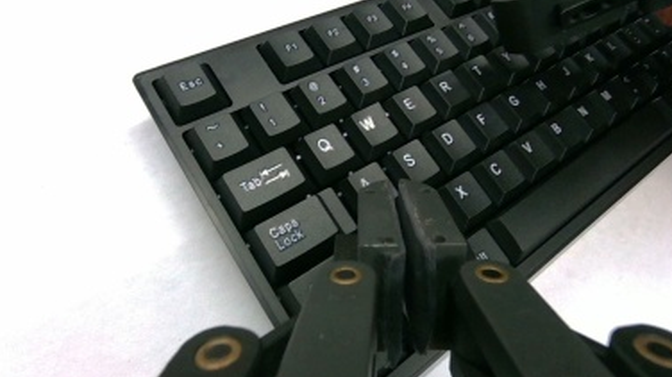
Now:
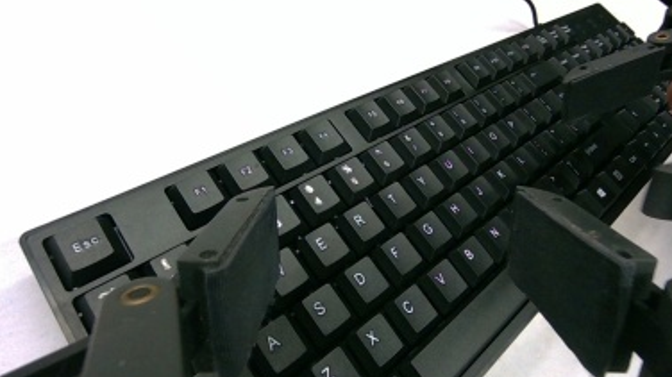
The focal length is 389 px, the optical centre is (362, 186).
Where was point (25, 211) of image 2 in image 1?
[131, 70]
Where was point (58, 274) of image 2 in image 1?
[168, 110]
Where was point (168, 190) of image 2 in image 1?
[260, 47]
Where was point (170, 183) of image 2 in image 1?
[262, 40]
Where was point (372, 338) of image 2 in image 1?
[461, 192]
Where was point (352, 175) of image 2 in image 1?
[437, 46]
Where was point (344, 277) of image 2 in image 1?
[431, 136]
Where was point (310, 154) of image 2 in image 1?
[393, 23]
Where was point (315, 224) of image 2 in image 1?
[401, 87]
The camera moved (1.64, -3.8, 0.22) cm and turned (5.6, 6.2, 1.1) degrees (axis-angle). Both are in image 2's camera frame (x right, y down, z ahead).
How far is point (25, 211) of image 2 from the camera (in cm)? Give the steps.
Match in image 1: (131, 70)
Lens distortion: small
With the camera's turn undone = (131, 70) rotated by (-5.6, -6.2, -1.1) degrees = (75, 108)
Disparity in y = 108 - 211 = -103 px
Pixels from centre = 108 - 186 = -78 px
Depth = (focal length * move down - pixels from centre * move ahead) / disparity = (389 * (-3.8) - (-78) * 0.22) / (-103) = (-1478.2 - (-17.16)) / (-103) = -1461.04 / (-103) = 14.2 cm
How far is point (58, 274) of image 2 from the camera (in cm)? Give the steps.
Match in image 1: (168, 110)
Lens distortion: small
With the camera's turn undone = (168, 110) rotated by (-5.6, -6.2, -1.1) degrees = (114, 150)
Disparity in y = 150 - 274 = -124 px
Pixels from centre = 150 - 186 = -36 px
Depth = (focal length * move down - pixels from centre * move ahead) / disparity = (389 * (-3.8) - (-36) * 0.22) / (-124) = (-1478.2 - (-7.92)) / (-124) = -1470.28 / (-124) = 11.9 cm
